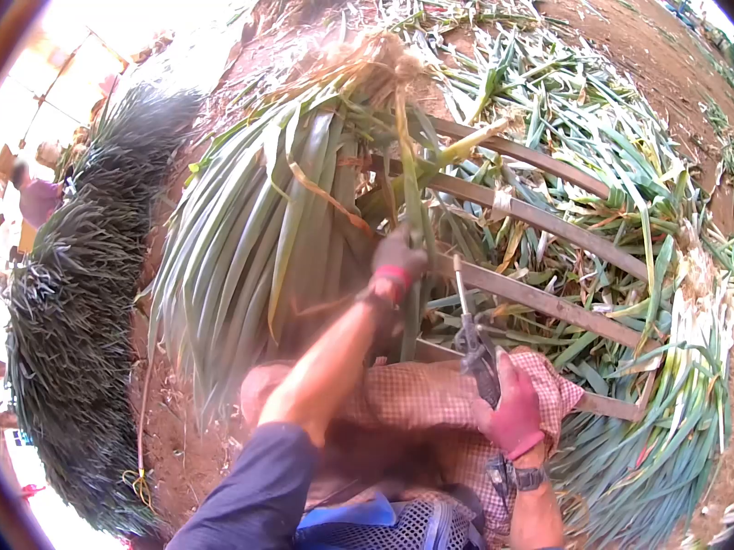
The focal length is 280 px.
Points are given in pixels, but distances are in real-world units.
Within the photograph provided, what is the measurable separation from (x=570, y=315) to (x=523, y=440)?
310 millimetres

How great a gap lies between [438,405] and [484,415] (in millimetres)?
73

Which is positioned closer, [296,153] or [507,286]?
[296,153]

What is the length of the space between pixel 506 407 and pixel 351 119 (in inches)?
20.79

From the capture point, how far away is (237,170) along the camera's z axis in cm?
41.4

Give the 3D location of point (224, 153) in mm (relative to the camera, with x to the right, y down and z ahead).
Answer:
(-272, -228, 442)

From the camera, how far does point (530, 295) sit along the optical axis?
488mm

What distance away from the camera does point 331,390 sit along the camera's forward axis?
0.293m

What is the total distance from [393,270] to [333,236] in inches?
4.86

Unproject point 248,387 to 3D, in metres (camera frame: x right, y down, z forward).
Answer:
(-0.171, 0.159, 0.353)

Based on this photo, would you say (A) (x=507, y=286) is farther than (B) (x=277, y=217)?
Yes

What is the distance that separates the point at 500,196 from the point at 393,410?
45.9 cm

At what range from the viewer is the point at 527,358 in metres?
0.419

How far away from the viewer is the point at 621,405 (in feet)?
1.261

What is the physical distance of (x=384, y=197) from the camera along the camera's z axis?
530mm

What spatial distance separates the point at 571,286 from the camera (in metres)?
0.677

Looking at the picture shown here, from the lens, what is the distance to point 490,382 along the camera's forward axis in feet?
1.139

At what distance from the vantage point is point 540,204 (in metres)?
0.724

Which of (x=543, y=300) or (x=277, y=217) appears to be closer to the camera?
(x=277, y=217)

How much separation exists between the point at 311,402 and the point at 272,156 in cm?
35.7

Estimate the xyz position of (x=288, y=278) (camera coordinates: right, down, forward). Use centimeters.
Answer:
(-12.0, 0.4, 41.6)

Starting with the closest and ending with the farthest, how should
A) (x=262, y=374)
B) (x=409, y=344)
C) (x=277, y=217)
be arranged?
(x=262, y=374) → (x=277, y=217) → (x=409, y=344)

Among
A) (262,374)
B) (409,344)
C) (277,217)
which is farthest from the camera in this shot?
(409,344)
